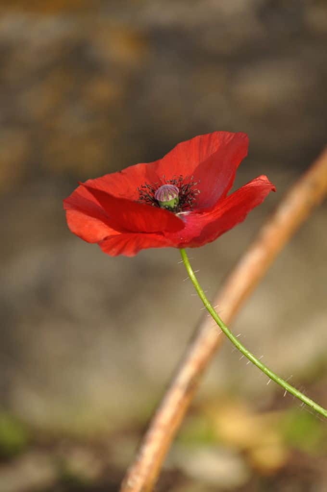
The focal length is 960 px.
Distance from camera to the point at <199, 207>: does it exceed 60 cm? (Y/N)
N.
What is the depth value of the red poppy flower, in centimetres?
31.3
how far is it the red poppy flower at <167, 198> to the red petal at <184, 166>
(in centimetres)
1.6
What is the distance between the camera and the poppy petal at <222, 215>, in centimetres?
29.1
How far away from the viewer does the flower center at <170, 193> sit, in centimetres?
31.3
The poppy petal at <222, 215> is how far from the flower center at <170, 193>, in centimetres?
2.8
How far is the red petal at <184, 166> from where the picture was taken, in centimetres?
32.4
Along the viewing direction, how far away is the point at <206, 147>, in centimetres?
31.9
